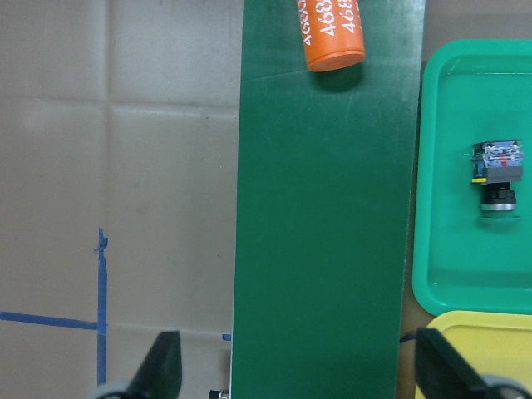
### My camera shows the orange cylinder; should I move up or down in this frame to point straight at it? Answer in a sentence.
The gripper, to aim squarely at the orange cylinder, must move in the image up.

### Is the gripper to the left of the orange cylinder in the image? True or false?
true

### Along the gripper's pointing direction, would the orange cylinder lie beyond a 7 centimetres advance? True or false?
true

